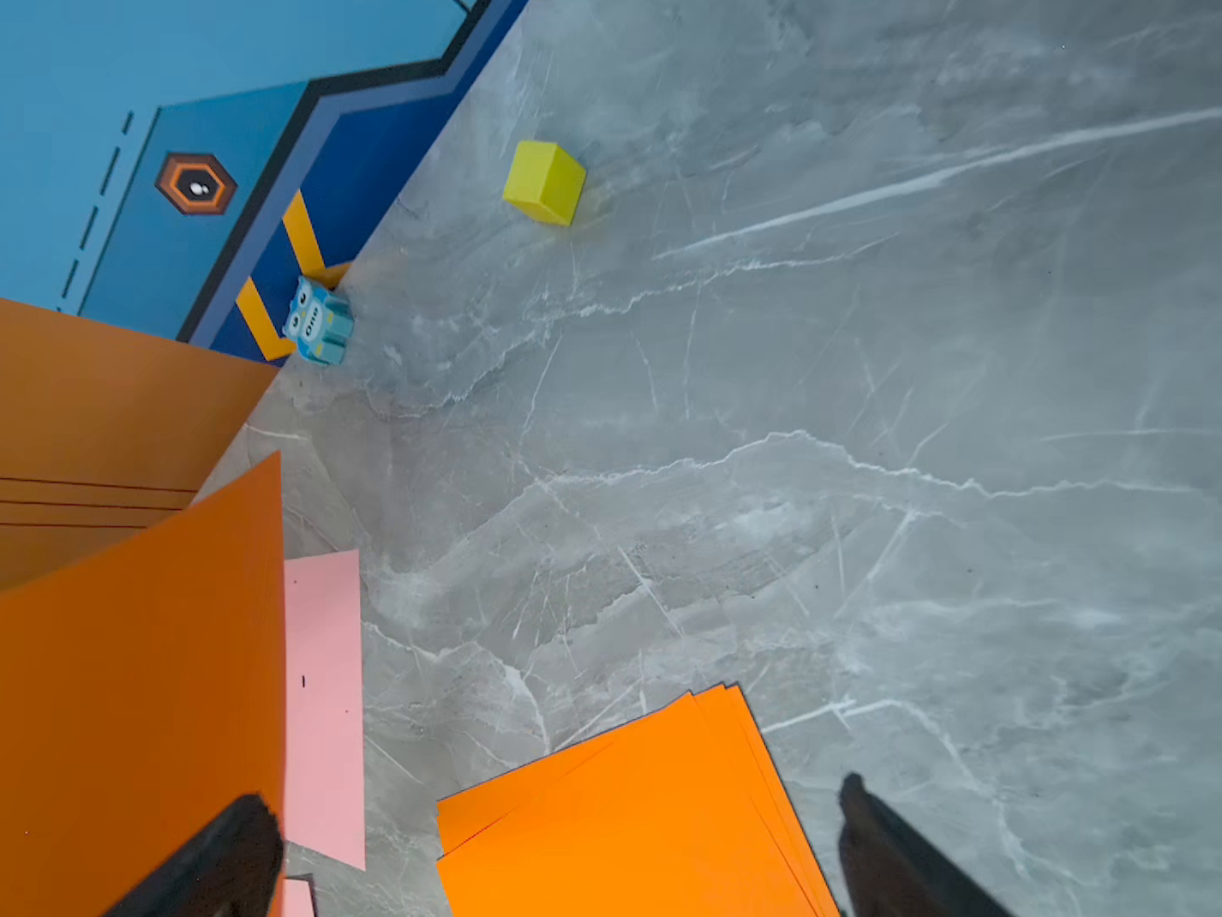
teleop here, will the small yellow cube seen at x=546, y=181 fit between the pads at 2.1cm open? True or false?
=> false
Which of the small yellow cube seen at x=546, y=181 and the little blue toy seen at x=317, y=322 is at the greater distance from the camera?
=> little blue toy
how far is the little blue toy seen at x=317, y=322 from the single pink sheet seen at x=325, y=687 in real life
I need it in cm. Digits only.
=> 26.6
For this image, determine the depth of the single pink sheet seen at x=325, y=687. I need it in cm. Digits only.
=> 44.8
